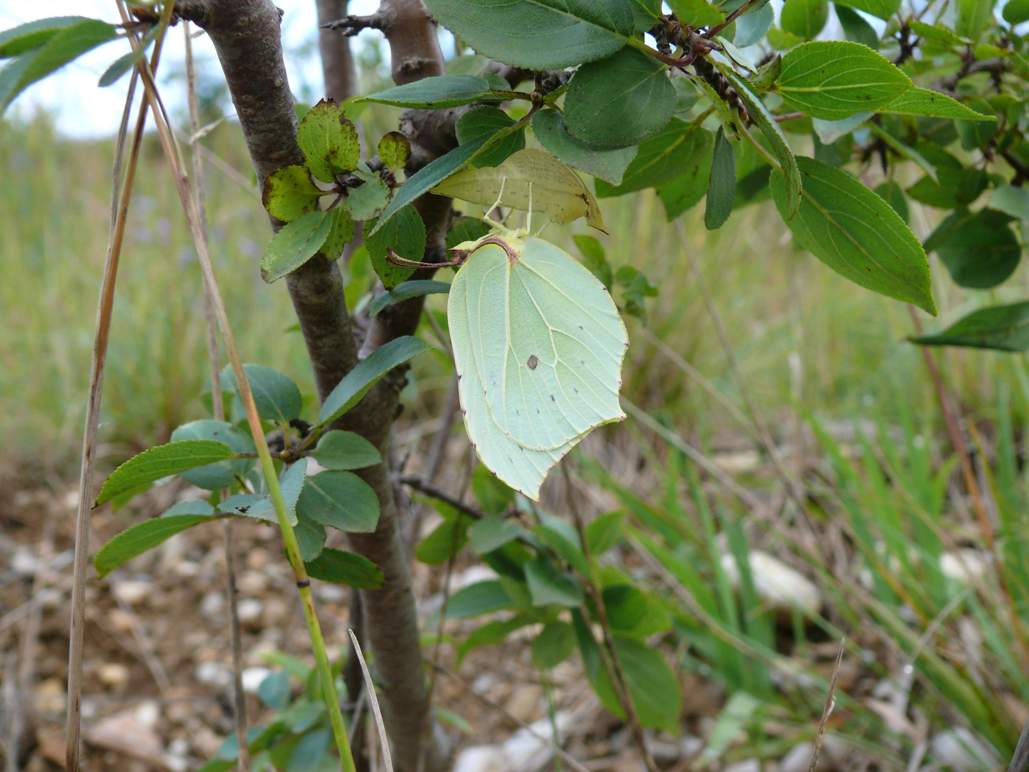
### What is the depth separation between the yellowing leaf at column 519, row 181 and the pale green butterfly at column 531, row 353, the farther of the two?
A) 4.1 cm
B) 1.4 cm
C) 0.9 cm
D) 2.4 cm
D)

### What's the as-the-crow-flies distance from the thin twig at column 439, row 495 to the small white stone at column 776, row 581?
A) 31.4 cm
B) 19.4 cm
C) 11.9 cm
B)

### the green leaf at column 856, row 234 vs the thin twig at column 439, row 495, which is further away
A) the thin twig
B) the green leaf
A)

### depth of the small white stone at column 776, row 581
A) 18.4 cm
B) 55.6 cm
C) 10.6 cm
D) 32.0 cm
D)

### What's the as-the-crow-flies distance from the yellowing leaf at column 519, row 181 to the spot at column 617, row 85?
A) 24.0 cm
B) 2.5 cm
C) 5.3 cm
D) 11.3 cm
B)

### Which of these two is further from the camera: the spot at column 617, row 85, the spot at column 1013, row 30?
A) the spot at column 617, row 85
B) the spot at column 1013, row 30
B)

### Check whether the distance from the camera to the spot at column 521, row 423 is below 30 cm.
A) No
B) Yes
B)

